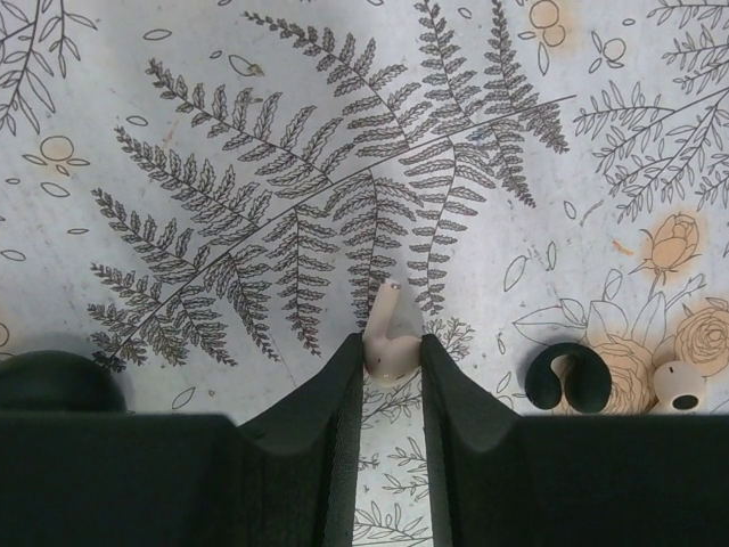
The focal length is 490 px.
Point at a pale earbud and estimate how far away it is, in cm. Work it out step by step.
Pixel: (391, 353)
Opposite edges: (386, 281), (395, 382)
Size in pixels = √((395 - 386)² + (382 - 281)²) = 101 px
True size ≈ 3.1 cm
Depth = focal length · true size / size in pixels = 490 · 3.1 / 101 = 15.0 cm
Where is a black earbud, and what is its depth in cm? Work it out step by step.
Pixel: (586, 386)
Opposite edges: (527, 372), (611, 381)
Size in pixels = √((611 - 527)² + (381 - 372)²) = 84 px
True size ≈ 2.6 cm
Depth = focal length · true size / size in pixels = 490 · 2.6 / 84 = 15.2 cm
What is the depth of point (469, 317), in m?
0.157
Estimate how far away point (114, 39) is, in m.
0.126
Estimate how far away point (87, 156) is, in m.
0.131
